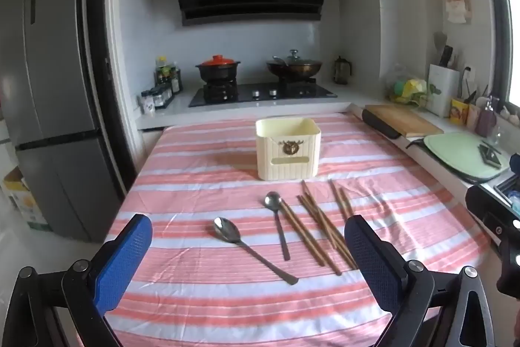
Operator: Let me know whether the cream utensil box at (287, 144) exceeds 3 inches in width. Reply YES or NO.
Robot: YES
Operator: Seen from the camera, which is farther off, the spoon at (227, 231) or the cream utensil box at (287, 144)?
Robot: the cream utensil box
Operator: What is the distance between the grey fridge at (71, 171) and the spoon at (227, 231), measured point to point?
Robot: roughly 108.6 centimeters
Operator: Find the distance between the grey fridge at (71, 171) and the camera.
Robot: roughly 98.1 centimeters
